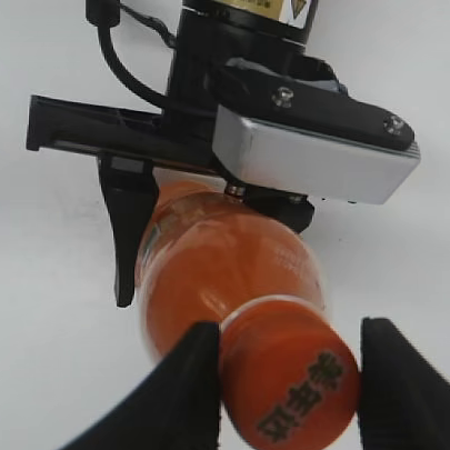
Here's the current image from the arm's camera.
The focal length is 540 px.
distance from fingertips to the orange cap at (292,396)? That's about 1.2cm.
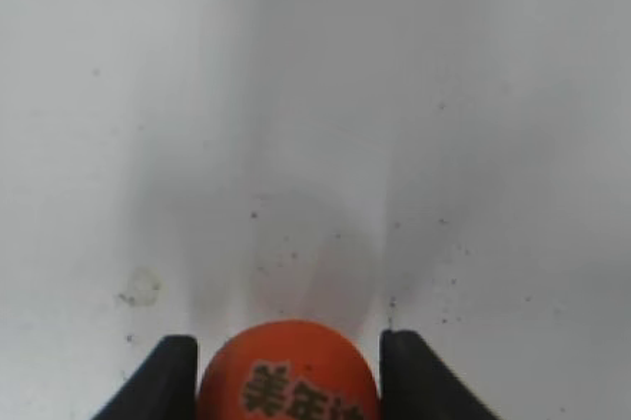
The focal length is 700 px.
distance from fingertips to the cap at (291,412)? That's about 1.7cm.
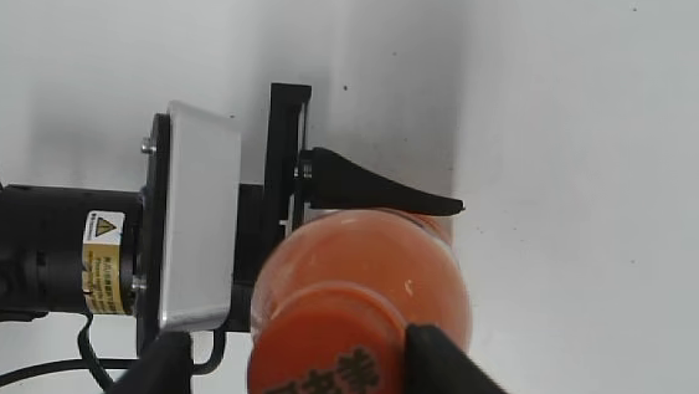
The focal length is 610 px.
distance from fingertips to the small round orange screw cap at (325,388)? That's about 1.3cm.
